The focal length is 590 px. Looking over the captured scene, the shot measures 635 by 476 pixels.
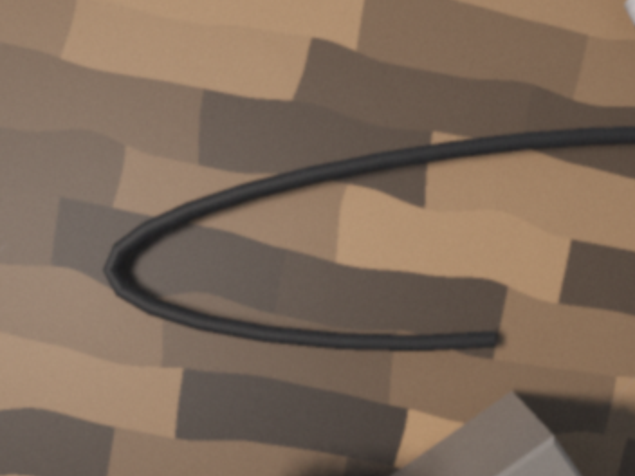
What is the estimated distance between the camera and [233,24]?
0.506ft

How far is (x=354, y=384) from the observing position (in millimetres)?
143

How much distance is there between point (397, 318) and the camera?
14.2 cm

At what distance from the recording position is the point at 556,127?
0.140 metres

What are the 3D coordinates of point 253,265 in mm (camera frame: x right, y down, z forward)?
(-14, 7, 149)

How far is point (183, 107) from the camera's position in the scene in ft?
0.507

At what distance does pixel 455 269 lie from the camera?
0.141 meters

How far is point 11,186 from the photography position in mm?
160

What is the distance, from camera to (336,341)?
5.51 inches

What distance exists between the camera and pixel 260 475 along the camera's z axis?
145mm
